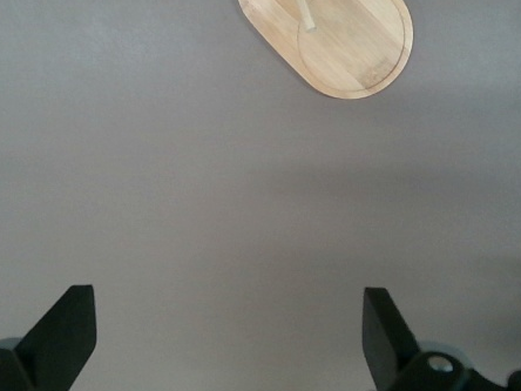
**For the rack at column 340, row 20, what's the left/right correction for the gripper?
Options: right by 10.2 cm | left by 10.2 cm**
right by 10.2 cm

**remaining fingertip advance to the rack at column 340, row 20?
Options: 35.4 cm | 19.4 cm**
35.4 cm

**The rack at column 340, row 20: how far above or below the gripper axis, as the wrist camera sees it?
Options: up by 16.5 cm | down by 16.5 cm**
up by 16.5 cm

